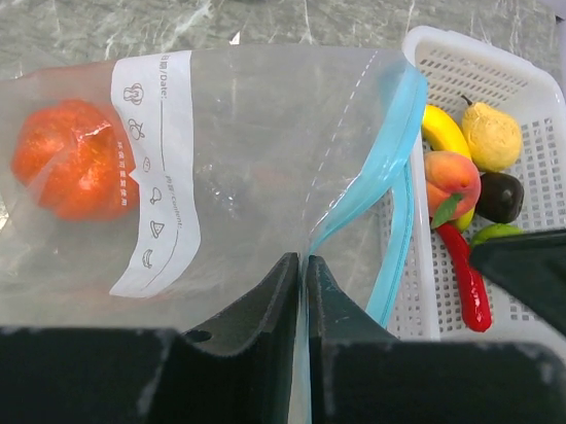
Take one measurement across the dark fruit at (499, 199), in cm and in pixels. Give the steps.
True size ≈ 5.9 cm
Edge pixels: (496, 222), (504, 174)
Size in pixels = √((504 − 496)² + (222 − 174)²) = 49 px
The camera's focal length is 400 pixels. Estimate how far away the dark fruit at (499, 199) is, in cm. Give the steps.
Depth = focal length × true size ÷ size in pixels = 400 × 5.9 ÷ 49 = 48.2 cm
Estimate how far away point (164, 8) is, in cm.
35.7
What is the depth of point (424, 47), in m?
0.39
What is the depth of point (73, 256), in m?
0.29
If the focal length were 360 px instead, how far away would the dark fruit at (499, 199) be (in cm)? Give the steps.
Depth = focal length × true size ÷ size in pixels = 360 × 5.9 ÷ 49 = 43.3 cm
